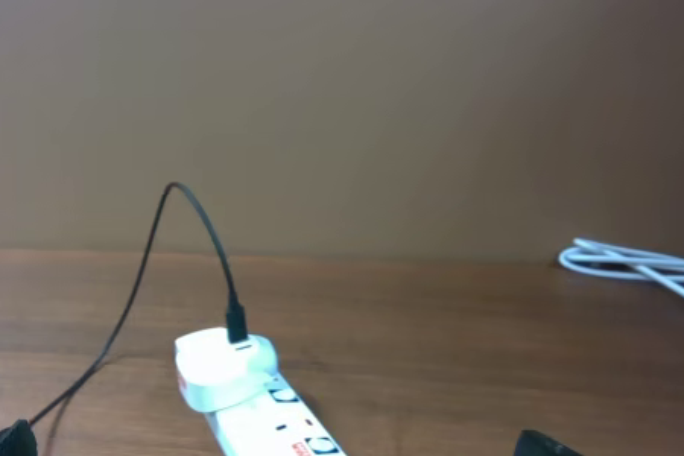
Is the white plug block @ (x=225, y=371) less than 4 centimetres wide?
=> No
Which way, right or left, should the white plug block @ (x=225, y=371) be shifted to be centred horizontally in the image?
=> Right
